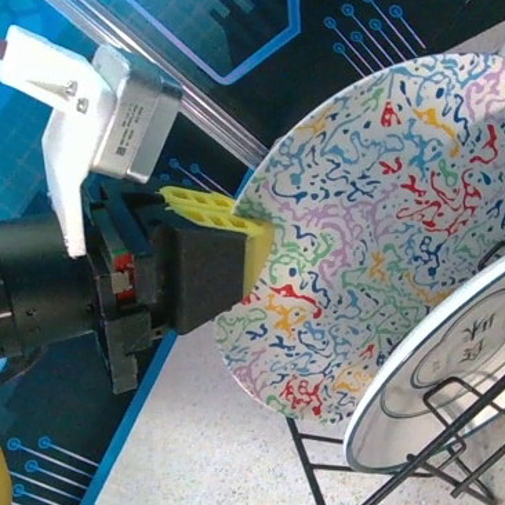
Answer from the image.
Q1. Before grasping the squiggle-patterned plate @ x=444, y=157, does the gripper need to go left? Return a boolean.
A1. false

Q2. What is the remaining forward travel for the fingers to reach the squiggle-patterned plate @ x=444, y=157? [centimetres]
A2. approximately 21.3 cm

